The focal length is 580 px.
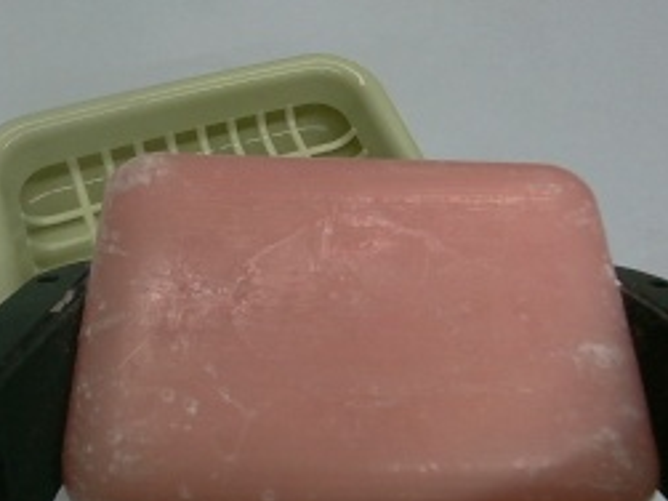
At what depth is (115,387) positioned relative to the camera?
0.068 metres

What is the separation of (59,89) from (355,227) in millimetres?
162

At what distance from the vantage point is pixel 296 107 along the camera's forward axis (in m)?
0.187

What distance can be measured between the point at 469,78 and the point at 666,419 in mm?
182

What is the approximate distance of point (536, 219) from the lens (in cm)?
8.4

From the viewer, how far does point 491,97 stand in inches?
9.23

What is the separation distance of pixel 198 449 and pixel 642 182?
21.6 centimetres

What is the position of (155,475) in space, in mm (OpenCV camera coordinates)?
(-21, 26, 64)

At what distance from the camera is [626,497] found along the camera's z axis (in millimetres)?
71

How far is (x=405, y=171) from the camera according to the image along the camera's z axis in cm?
8.5

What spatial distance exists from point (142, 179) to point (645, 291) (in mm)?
72

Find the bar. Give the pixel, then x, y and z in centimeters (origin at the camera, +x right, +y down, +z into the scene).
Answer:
[360,339], at (0.3, 1.1, 7.3)

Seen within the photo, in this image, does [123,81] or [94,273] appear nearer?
[94,273]

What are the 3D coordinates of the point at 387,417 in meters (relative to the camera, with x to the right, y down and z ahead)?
(0.006, 0.020, 0.070)

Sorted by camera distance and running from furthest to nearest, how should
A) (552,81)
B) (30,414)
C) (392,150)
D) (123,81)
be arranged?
(552,81), (123,81), (392,150), (30,414)

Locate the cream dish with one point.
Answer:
[187, 161]

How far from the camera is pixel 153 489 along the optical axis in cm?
6.4

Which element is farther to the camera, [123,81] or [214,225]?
[123,81]

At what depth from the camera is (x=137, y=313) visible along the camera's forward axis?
2.83 inches
